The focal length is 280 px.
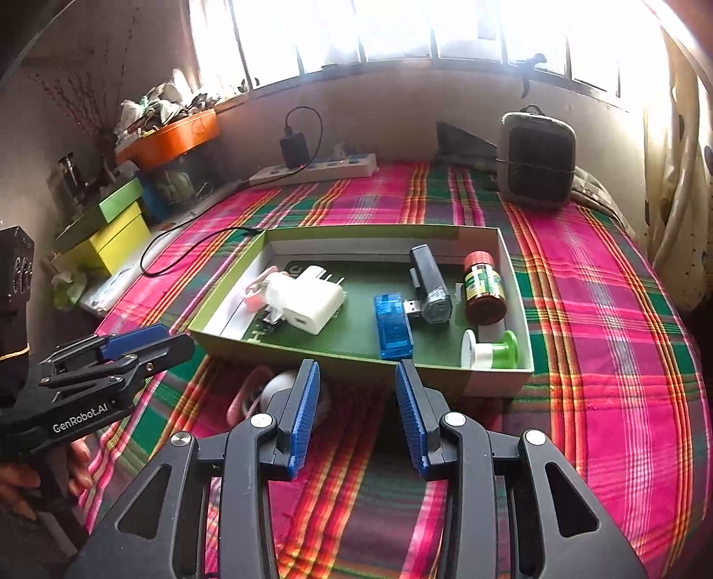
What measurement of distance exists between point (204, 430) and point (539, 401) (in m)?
0.23

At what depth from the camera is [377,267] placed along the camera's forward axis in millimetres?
258

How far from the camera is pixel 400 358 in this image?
0.18 meters

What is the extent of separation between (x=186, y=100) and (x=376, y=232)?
598 mm

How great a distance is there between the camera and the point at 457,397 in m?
0.15

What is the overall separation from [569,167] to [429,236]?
9.68 inches

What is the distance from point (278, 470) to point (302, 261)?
0.24m

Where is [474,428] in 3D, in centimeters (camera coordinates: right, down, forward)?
(3.7, 4.0, 7.2)

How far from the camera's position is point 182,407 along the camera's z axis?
17.7cm

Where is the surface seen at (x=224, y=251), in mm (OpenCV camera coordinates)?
(-176, -65, 338)

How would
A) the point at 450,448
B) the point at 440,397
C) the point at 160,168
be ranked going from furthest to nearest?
the point at 160,168
the point at 440,397
the point at 450,448

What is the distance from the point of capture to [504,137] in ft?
0.91

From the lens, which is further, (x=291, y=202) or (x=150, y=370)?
(x=291, y=202)

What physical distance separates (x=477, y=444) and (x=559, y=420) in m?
0.12

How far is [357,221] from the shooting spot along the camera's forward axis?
1.090 ft

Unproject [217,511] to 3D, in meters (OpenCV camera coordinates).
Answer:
(-0.086, 0.134, 0.117)

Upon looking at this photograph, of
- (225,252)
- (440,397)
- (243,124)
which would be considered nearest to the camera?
(440,397)

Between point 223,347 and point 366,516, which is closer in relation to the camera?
point 366,516

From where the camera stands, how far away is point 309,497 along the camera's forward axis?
4.95 inches

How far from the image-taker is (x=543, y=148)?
25.2 centimetres

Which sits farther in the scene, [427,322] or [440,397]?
[427,322]

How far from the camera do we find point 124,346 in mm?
144

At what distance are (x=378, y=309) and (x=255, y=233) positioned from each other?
0.794ft
